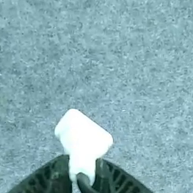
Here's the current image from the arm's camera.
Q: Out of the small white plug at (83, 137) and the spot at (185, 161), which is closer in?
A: That's the small white plug at (83, 137).
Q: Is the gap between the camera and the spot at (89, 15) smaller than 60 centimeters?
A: yes
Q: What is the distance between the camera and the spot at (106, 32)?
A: The depth is 24.6 centimeters.
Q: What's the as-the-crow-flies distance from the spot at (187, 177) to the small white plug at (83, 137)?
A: I'd say 14.9 centimeters.
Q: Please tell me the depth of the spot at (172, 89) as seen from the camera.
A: 25.3 centimeters or so.
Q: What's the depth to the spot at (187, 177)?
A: The camera is 25.6 centimeters from the spot at (187, 177).
